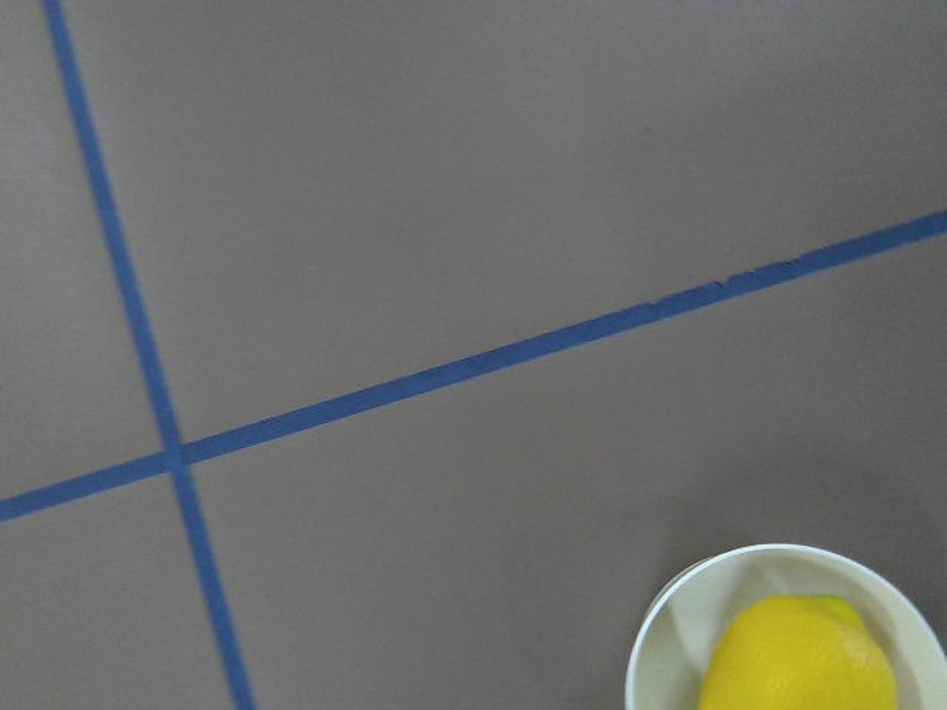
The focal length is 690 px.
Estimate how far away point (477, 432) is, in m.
0.314
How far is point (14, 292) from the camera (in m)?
0.336
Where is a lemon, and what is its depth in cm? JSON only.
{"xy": [793, 651], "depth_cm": 26.3}
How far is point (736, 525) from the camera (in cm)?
30.2
